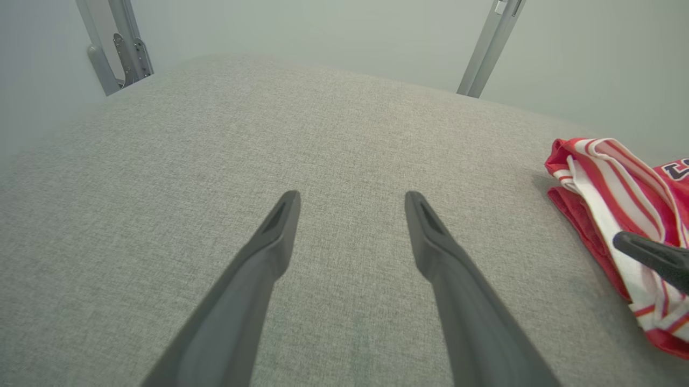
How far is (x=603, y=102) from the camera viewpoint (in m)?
0.661

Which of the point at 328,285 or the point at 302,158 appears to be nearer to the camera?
the point at 328,285

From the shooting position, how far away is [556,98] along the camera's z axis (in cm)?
67.7

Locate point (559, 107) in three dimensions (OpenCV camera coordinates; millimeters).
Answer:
(570, -214, 692)

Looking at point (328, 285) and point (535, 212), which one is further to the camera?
point (535, 212)

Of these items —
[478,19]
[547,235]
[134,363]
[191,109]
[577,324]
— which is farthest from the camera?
[478,19]

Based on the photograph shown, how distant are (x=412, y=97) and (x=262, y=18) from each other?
52.2 centimetres

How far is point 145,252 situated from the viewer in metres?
0.163

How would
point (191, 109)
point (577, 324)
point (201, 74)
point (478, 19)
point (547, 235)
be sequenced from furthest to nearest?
1. point (478, 19)
2. point (201, 74)
3. point (191, 109)
4. point (547, 235)
5. point (577, 324)

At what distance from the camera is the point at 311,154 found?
0.790 feet

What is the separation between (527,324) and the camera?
6.29 inches

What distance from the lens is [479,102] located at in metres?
0.389

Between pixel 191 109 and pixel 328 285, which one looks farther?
pixel 191 109

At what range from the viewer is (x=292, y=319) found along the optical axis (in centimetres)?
14.9

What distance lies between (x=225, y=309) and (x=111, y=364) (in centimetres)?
12.2

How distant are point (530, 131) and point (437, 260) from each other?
13.61 inches

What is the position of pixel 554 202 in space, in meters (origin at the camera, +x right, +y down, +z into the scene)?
(0.189, 0.014, 0.235)

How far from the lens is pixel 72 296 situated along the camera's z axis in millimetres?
141

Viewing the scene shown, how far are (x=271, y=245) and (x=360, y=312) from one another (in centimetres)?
9.7

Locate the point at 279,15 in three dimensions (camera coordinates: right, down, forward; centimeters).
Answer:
(-16.6, -43.1, 65.1)

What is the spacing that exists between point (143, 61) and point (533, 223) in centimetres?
103.9

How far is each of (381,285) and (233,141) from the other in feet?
0.592

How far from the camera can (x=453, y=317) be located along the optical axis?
6.7 cm
